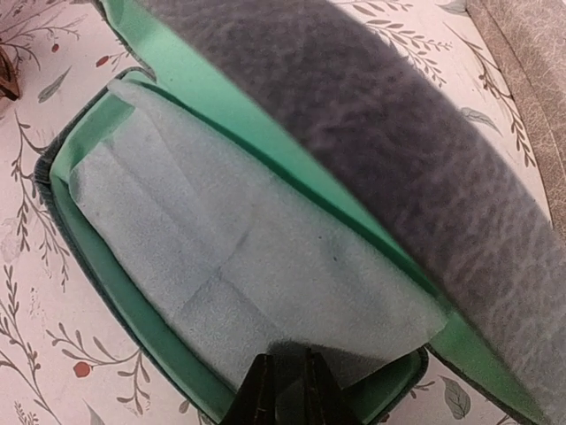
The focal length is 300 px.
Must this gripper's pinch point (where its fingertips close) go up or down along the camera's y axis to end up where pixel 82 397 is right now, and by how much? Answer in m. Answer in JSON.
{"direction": "down", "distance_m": 0.031}

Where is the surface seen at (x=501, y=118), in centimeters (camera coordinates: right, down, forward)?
(10.6, -4.5, 11.6)

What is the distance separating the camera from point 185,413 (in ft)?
0.31

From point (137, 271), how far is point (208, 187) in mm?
43

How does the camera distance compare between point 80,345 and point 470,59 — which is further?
point 470,59

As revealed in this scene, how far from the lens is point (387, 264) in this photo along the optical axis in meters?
0.08

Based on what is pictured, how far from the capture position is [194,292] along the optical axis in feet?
0.33

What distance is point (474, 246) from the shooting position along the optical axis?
2.4 centimetres

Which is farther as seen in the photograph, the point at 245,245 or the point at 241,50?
the point at 245,245

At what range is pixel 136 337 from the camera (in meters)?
0.09

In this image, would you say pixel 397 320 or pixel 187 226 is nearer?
pixel 397 320

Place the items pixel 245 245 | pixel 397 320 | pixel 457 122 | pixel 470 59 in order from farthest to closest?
1. pixel 470 59
2. pixel 245 245
3. pixel 397 320
4. pixel 457 122

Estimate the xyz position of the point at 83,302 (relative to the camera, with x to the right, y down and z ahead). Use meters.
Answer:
(-0.084, 0.038, 0.103)

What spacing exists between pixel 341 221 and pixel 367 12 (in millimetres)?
113

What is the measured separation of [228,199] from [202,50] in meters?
0.07

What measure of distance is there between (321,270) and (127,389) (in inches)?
3.69

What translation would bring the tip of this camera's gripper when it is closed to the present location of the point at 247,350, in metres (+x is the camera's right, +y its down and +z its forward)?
(-0.014, -0.004, 0.004)

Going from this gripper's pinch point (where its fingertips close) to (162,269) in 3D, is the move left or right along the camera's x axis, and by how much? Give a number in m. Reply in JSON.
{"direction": "left", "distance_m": 0.046}

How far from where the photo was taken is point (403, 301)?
7.3 centimetres

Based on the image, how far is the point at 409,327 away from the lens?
73 mm

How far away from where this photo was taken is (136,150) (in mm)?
110

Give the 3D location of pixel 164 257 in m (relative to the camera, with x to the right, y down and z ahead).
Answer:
(-0.043, 0.017, 0.103)

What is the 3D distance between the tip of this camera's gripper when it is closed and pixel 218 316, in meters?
0.03

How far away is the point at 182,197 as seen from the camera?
104mm

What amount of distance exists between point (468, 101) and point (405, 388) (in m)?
0.12

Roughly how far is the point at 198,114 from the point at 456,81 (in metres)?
0.12

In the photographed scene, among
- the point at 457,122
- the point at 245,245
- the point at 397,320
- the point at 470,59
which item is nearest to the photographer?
the point at 457,122
